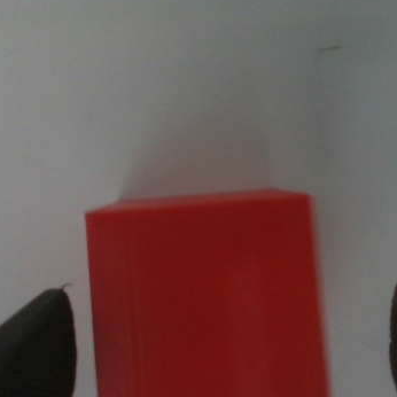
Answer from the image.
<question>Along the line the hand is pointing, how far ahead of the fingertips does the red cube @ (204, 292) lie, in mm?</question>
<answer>15 millimeters</answer>
